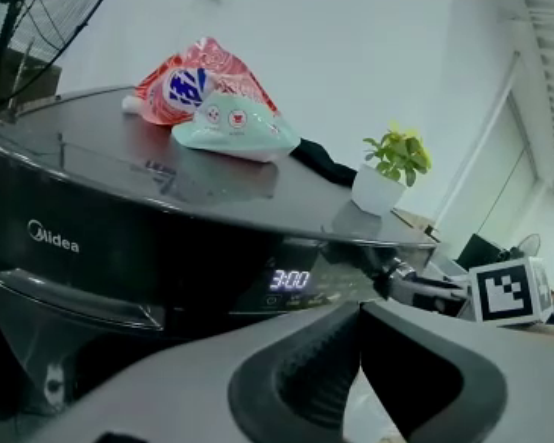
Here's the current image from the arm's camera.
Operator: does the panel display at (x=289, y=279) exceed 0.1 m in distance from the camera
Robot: yep
